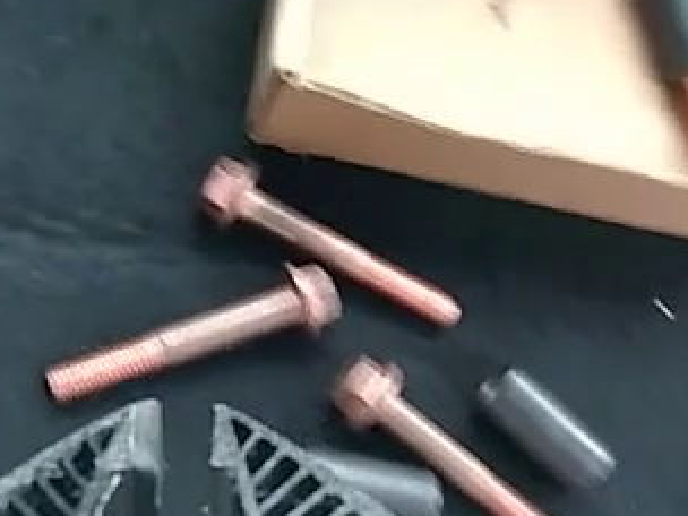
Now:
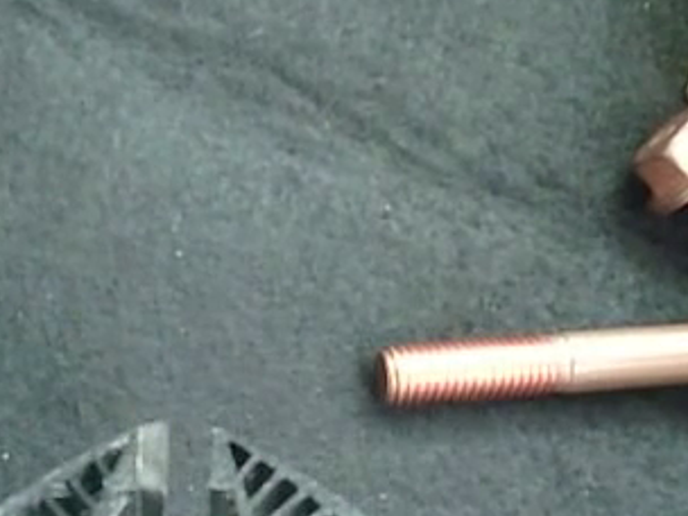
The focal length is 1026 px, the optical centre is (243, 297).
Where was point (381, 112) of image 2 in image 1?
[22, 208]
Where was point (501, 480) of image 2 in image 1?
hidden
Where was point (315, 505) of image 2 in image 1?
on the gripper
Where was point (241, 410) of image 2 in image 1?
out of view
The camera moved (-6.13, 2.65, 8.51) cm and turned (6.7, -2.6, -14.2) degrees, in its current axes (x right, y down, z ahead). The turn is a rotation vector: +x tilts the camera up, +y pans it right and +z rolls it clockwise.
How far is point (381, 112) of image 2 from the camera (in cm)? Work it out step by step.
Match in image 1: (22, 208)
Lens distortion: small
With the camera's turn undone = (22, 208) rotated by (-6.7, 2.6, 14.2) degrees = (84, 282)
Shift in x = 84 - 381 = -297 px
Pixels from centre = 84 - 243 = -159 px
Depth = (focal length * move right - pixels from centre * move ahead) / shift = (1026 * (-6.13) - (-159) * 8.51) / (-297) = (-6289.38 - (-1353.09)) / (-297) = -4936.29 / (-297) = 16.6 cm
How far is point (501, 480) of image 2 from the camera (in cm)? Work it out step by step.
Match in image 1: hidden, so can't triangulate
Depth by eye ≈ 15.3 cm
